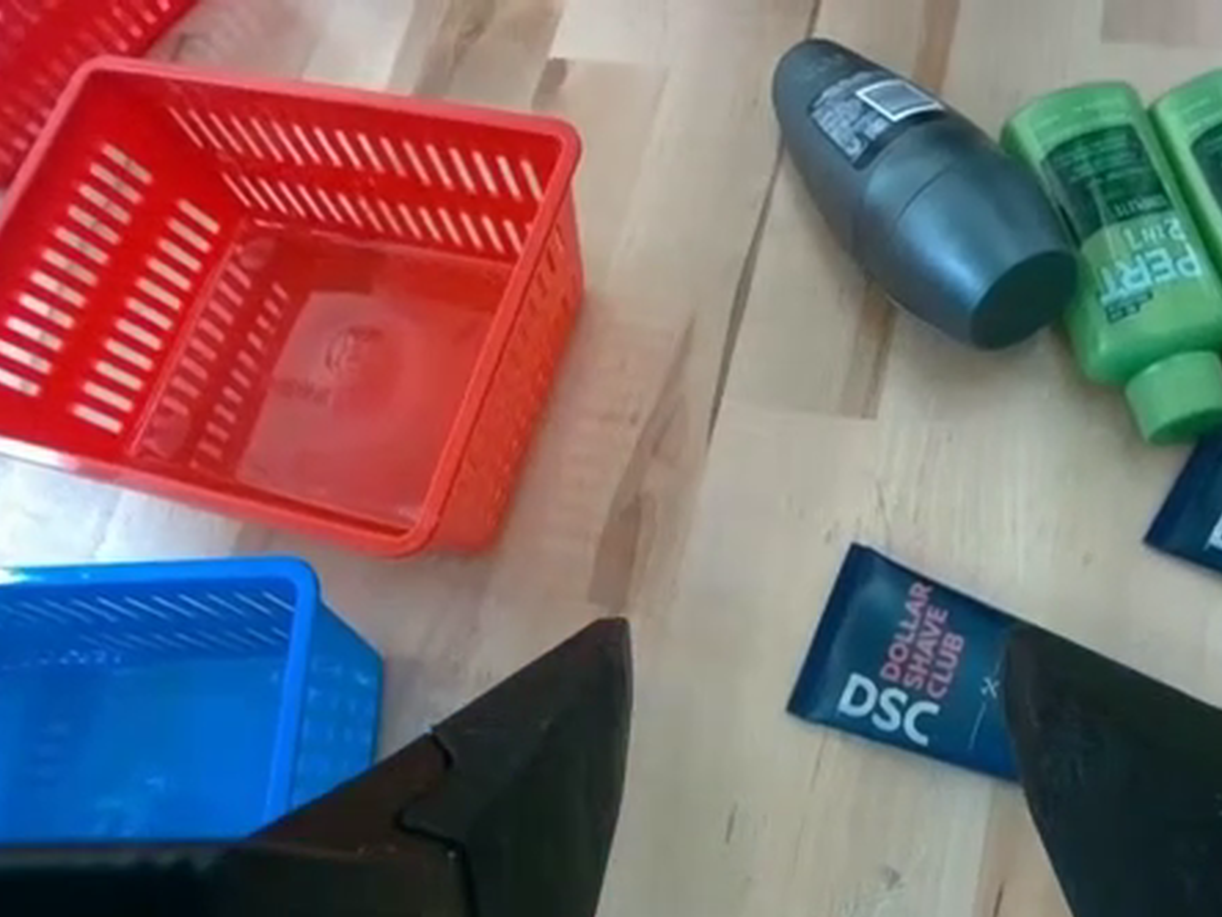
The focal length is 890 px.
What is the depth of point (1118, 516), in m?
0.23
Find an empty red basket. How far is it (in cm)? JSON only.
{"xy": [265, 287], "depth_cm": 28.1}
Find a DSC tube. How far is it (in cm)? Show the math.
Pixel: (909, 676)
Opposite edges: (900, 748), (953, 589)
Span in the image = √((953 − 900)² + (748 − 589)²) = 168 px
Real span ≈ 4.0 cm
Depth = focal length × real span ÷ span in the image = 890 × 4.0 ÷ 168 = 21.2 cm
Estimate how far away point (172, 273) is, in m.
0.27
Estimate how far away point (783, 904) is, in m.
0.21
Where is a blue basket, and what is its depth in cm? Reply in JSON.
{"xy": [100, 692], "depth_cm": 24.6}
